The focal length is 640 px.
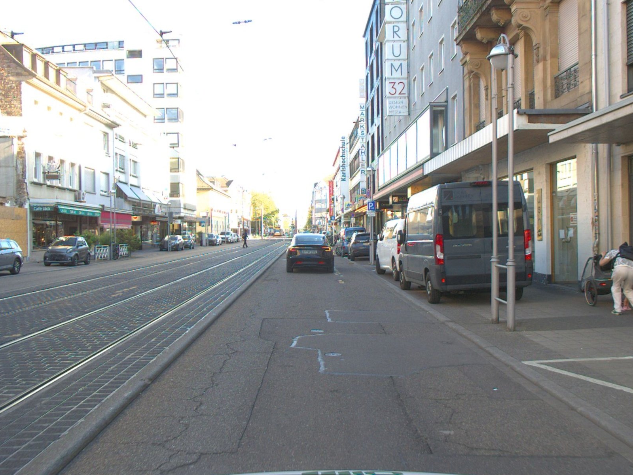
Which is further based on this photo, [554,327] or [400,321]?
[400,321]

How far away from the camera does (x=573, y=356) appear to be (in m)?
7.72

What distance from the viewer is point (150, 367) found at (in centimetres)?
681

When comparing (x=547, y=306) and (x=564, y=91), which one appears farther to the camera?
(x=564, y=91)

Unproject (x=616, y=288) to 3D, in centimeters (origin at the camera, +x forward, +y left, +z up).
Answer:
(1104, -519, -85)

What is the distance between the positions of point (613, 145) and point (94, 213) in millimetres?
38013

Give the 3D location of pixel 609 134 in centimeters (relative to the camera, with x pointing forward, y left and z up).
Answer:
(1230, -565, 190)

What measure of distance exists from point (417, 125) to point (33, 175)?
76.2 feet

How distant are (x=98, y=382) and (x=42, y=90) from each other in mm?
38669

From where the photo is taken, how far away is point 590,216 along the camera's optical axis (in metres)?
14.6

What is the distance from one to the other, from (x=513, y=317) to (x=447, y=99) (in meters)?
20.4

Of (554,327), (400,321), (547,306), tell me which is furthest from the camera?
(547,306)

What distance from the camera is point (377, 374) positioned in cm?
705

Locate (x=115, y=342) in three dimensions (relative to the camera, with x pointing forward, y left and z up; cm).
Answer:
(858, 269, -134)

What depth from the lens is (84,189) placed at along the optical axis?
47661 mm

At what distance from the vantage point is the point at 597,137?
503 inches

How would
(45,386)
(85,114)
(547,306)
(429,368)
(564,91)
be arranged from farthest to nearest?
(85,114)
(564,91)
(547,306)
(429,368)
(45,386)

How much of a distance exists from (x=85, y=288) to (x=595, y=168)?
13334 mm

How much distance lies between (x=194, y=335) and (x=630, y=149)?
959 centimetres

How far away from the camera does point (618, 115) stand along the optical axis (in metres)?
10.5

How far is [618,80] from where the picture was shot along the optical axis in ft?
44.0

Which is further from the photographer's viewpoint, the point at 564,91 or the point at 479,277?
the point at 564,91

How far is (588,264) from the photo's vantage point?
12.4 m
